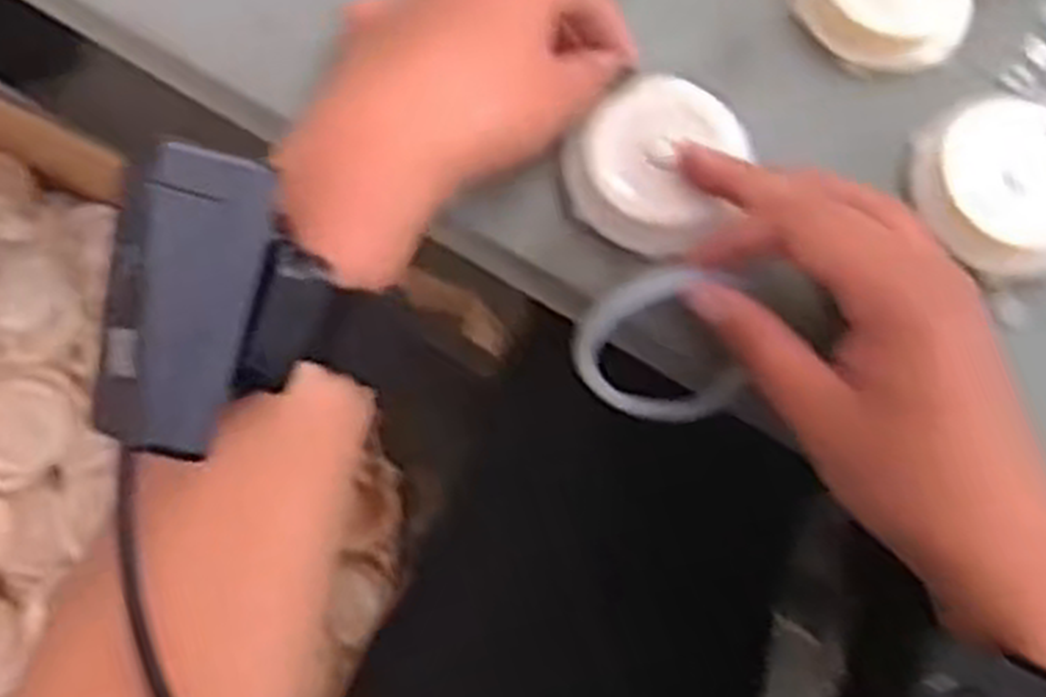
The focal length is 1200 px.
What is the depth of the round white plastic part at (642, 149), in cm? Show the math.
Edges: (718, 98), (595, 234)
Actual size ≈ 6.0 cm
Size in the image = √((718 - 595)² + (234 - 98)²) = 183 px
Depth = focal length × actual size / size in the image = 1200 × 6.0 / 183 = 39.3 cm
